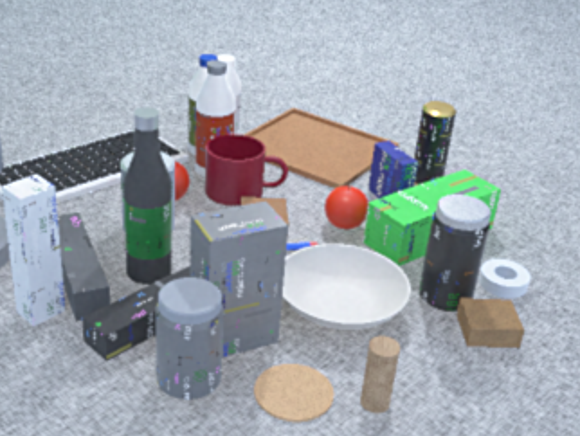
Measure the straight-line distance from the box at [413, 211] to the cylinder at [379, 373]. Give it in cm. 33.2
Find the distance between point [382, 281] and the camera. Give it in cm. 110.6
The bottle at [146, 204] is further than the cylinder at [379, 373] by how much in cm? 13.4
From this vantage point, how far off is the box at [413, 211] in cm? 116.4
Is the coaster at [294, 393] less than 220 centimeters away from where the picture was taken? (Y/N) Y.
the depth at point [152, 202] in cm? 102.6
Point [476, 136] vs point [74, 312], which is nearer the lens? point [74, 312]
